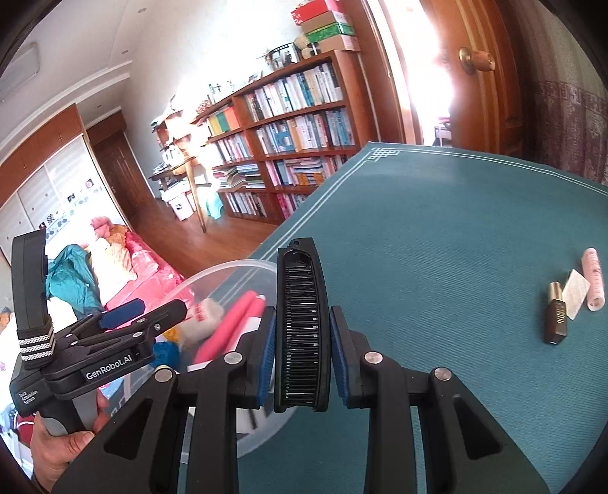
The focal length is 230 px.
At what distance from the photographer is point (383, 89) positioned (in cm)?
90.6

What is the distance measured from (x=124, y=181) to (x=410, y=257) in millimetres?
5593

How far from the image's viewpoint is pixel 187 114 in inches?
76.90

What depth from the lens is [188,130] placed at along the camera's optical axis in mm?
1964

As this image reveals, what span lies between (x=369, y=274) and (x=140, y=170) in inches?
221.64

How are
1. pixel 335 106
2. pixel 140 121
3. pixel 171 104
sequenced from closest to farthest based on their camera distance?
pixel 335 106
pixel 171 104
pixel 140 121

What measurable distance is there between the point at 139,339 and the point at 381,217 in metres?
0.299

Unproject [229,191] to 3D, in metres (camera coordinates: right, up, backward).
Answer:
(-0.628, 0.550, -1.941)

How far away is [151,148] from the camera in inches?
123.34

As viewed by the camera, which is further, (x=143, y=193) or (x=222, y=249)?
(x=143, y=193)

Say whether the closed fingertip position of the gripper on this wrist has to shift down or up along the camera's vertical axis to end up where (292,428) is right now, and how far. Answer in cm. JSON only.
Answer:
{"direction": "down", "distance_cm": 9.5}

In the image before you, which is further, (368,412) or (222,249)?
(222,249)

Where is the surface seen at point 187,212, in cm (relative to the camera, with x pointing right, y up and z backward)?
(-147.9, 54.1, -275.6)

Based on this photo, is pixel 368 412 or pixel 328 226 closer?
pixel 368 412

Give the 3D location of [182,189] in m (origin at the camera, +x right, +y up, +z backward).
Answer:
(-1.501, 0.813, -2.621)

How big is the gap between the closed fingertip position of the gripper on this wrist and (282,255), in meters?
0.038

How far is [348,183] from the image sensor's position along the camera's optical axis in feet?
1.317

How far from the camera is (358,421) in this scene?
130 mm

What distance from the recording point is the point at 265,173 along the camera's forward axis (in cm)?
159.4

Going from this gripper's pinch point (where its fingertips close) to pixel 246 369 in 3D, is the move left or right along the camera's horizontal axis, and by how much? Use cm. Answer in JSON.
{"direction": "left", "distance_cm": 2.0}

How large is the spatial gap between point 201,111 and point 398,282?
6.891 feet

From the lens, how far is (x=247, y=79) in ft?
4.233

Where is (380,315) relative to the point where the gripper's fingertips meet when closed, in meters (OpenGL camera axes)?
(0.070, -0.019, -0.065)

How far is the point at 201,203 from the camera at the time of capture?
2441 millimetres

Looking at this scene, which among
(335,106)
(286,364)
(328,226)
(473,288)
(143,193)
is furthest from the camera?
(143,193)

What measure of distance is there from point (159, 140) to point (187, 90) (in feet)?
3.062

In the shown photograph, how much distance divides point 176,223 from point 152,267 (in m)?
1.952
